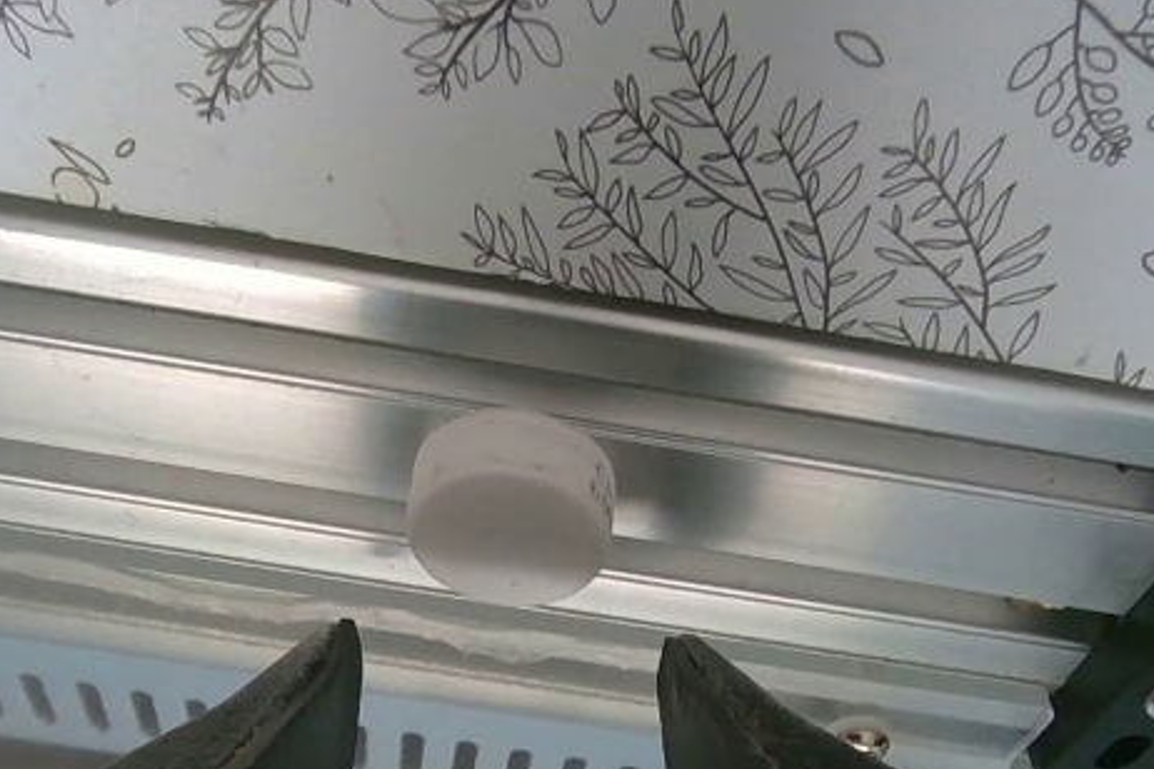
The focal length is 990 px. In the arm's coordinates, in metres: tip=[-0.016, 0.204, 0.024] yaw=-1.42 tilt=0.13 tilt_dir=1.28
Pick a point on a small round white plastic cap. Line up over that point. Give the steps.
Small round white plastic cap: pixel (510, 495)
Spot straight below the gripper: (512, 619)
Offset right in the picture ≈ -0.001 m
Offset up in the picture ≈ 0.024 m
Picture right, in the arm's axes = (cos(yaw), sin(yaw)) = (cos(-1.42), sin(-1.42)) = (0.150, -0.989)
Picture up, in the arm's axes = (-sin(yaw), cos(yaw)) = (0.989, 0.150)
Move = offset right × picture right + offset up × picture up = -0.001 × (0.150, -0.989) + 0.024 × (0.989, 0.150) = (0.024, 0.005) m
Goal = tip + move = (-0.016, 0.204) + (0.024, 0.005) = (0.008, 0.209) m
Length of the move = √(0.024² + 0.005²) = 0.025 m
Lined up before moving (within 0.02 m)? 0.025 ≥ 0.02, so no
